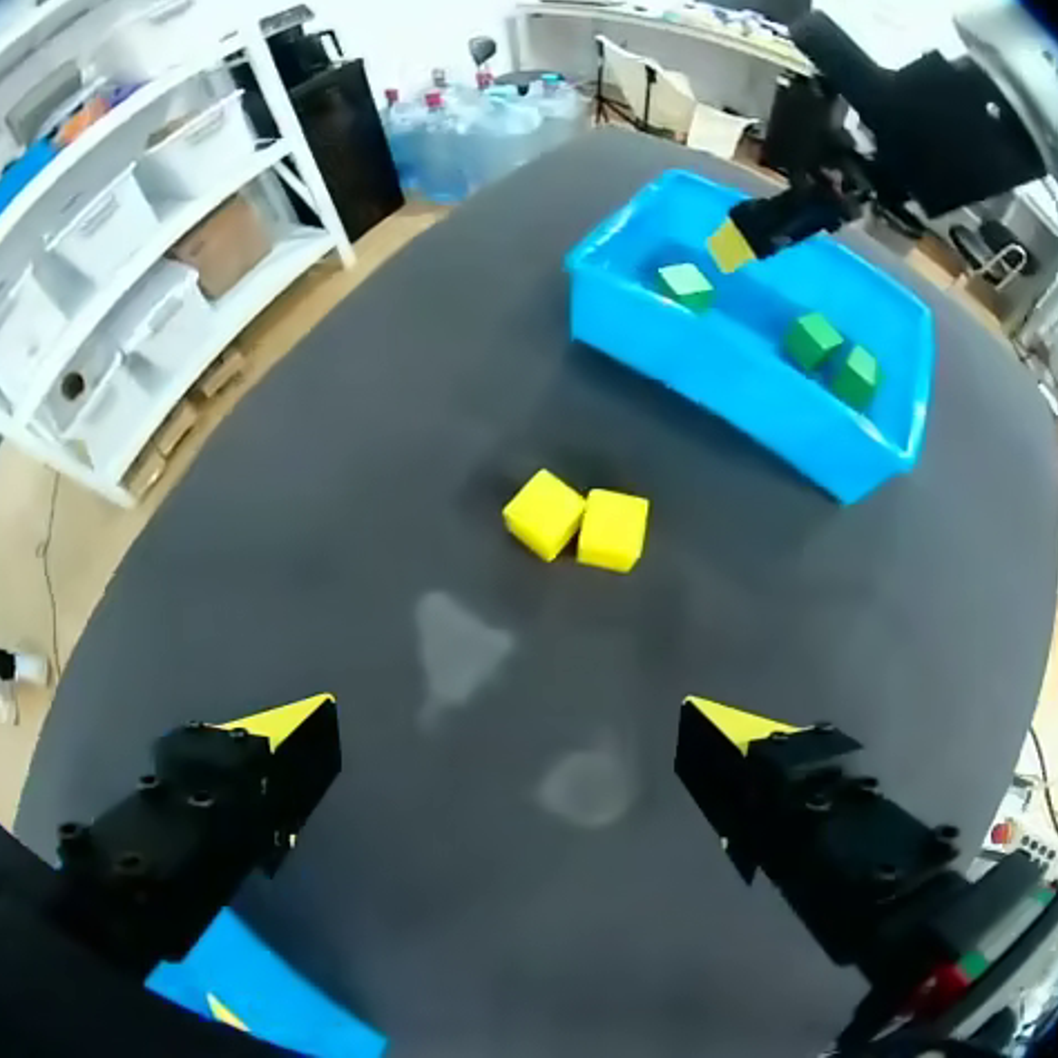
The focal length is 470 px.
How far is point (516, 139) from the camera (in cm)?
107.3
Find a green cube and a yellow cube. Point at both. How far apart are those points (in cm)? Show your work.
Green cube: at (686, 282), depth ≈ 27.1 cm
Yellow cube: at (545, 510), depth ≈ 23.3 cm
Offset in the image plane ≈ 18.9 cm
Depth offset = 27.1 - 23.3 = 3.8 cm
Distance = sqrt(offset in the image plane^2 + depth offset^2) = sqrt(18.9^2 + 3.8^2) = 19.3 cm
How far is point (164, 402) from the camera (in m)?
1.081
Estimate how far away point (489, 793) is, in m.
0.218
